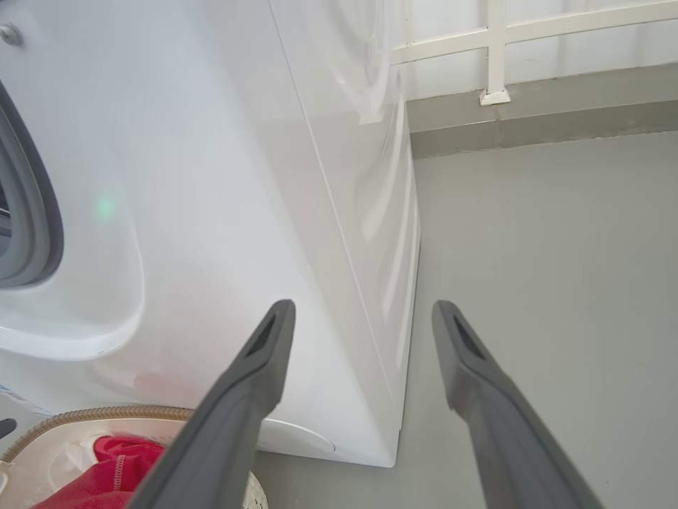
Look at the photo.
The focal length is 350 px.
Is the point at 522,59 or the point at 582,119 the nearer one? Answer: Looks like the point at 582,119.
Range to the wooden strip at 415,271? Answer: I can't tell, because I don't see any wooden strip.
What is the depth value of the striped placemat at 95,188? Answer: The camera can't see the striped placemat from here.
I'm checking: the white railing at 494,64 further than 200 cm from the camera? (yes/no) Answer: no
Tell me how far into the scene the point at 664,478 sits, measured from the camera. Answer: Maybe 30.4 cm.
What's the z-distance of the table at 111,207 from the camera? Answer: I can't find the table in this picture.
